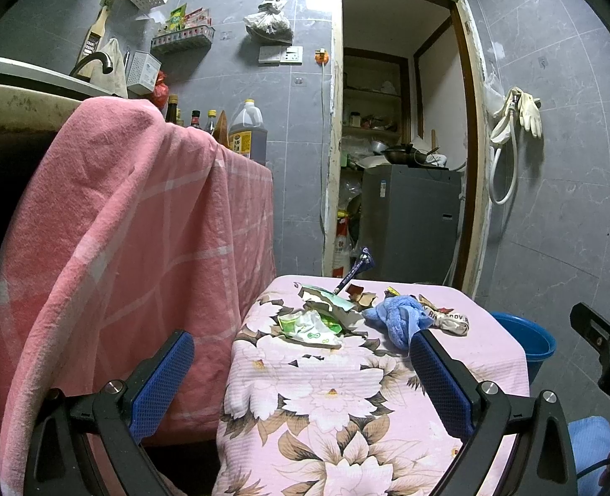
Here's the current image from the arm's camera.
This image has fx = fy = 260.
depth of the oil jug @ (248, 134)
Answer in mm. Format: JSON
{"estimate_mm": 727}
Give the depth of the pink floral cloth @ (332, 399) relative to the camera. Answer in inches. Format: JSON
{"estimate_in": 9.2}
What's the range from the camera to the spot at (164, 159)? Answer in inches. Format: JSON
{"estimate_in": 7.1}
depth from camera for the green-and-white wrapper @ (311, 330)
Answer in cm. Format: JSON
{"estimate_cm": 32.8}
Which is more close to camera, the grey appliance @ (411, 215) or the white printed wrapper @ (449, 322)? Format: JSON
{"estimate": "white printed wrapper"}
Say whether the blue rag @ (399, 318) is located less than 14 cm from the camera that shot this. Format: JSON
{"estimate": false}
